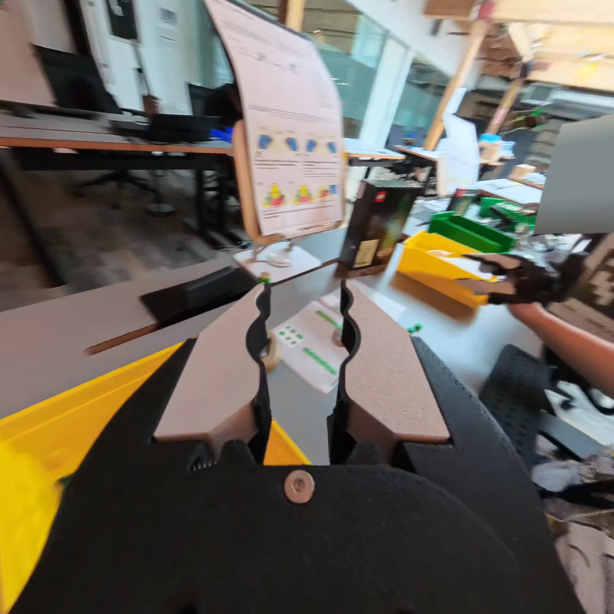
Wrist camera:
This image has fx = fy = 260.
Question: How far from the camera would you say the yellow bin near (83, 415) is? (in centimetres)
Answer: Approx. 29.6 centimeters.

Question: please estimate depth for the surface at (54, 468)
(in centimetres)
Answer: Approx. 30.0 centimeters.

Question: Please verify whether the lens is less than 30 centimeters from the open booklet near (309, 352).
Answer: No.

